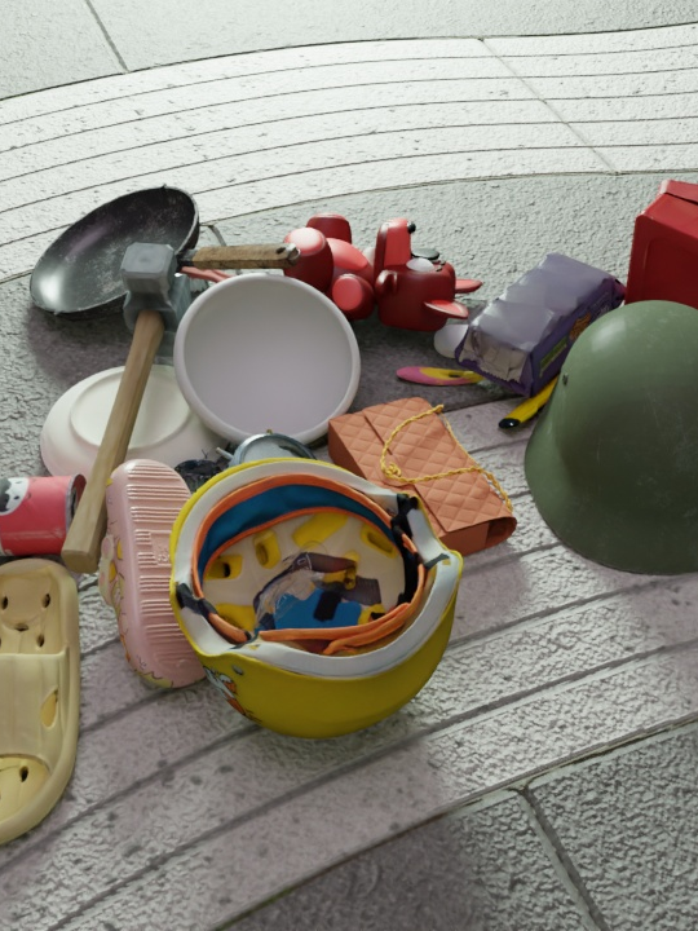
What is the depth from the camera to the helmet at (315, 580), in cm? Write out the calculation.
Edge pixels: (169, 593), (458, 593)
Real size across the view ≈ 22.3 cm
Size in pixels = 458 − 169 = 289 px
Focal length ≈ 1190 px
Depth = focal length × real size / size in pixels = 1190 × 22.3 / 289 = 91.8 cm
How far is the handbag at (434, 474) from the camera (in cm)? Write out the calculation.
Edge pixels: (338, 415), (506, 540)
Real size across the view ≈ 18.9 cm
Size in pixels = √((506 − 338)² + (540 − 415)²) = 209 px
Depth = focal length × real size / size in pixels = 1190 × 18.9 / 209 = 107.6 cm
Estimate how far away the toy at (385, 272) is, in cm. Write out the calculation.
Edge pixels: (300, 254), (481, 286)
Real size across the view ≈ 19.2 cm
Size in pixels = √((481 − 300)² + (286 − 254)²) = 184 px
Depth = focal length × real size / size in pixels = 1190 × 19.2 / 184 = 124.2 cm
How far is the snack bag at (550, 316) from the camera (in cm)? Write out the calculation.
Edge pixels: (588, 264), (485, 378)
Real size across the view ≈ 15.6 cm
Size in pixels = √((588 − 485)² + (378 − 264)²) = 154 px
Depth = focal length × real size / size in pixels = 1190 × 15.6 / 154 = 120.5 cm
